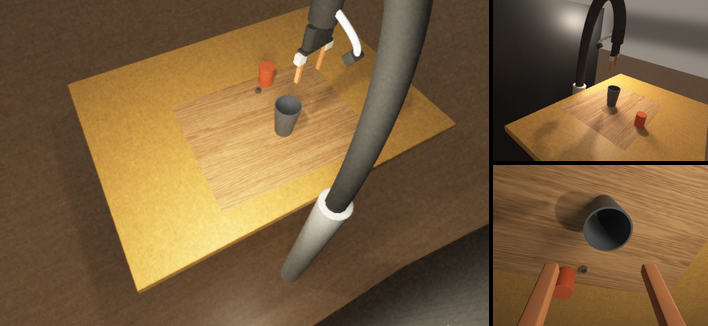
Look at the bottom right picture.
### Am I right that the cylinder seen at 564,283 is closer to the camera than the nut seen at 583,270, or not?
yes

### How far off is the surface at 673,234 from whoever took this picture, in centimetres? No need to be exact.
37 centimetres

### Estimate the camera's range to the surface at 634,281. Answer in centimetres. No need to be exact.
45 centimetres

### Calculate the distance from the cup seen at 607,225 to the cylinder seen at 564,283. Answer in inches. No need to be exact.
7 inches

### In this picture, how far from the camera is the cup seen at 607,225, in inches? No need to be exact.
12 inches

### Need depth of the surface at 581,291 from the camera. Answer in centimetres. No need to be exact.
46 centimetres

